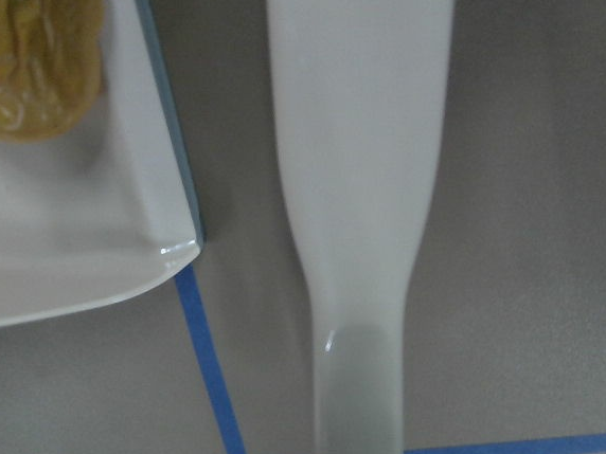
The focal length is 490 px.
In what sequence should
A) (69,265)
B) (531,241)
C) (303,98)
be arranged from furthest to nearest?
(69,265) → (531,241) → (303,98)

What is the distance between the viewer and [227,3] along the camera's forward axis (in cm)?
18.3

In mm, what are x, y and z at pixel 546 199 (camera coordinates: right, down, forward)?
(94, -11, 188)

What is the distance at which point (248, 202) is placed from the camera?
0.673 ft

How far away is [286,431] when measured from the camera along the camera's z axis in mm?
237

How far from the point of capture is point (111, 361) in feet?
0.79

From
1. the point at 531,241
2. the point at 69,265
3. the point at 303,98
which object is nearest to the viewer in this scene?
the point at 303,98

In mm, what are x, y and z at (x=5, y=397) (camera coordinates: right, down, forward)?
(-154, 88, 256)

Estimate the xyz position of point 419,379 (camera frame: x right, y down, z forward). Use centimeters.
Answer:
(5.2, 6.9, 21.9)

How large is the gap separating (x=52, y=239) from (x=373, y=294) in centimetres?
14.5

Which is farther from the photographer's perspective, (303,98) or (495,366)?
(495,366)

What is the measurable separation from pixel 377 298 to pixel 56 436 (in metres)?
0.19

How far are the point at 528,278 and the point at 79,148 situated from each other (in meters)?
0.19

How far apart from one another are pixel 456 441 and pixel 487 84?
0.16 meters

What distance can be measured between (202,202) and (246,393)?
0.10 meters

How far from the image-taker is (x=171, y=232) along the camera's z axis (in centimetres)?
20.9

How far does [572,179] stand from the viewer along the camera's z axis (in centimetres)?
18.4

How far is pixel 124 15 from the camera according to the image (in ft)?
0.61

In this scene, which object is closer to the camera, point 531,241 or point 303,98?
point 303,98

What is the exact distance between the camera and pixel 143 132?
0.649 ft

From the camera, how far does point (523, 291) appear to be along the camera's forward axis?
20.0 cm

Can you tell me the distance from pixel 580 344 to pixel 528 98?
106 mm
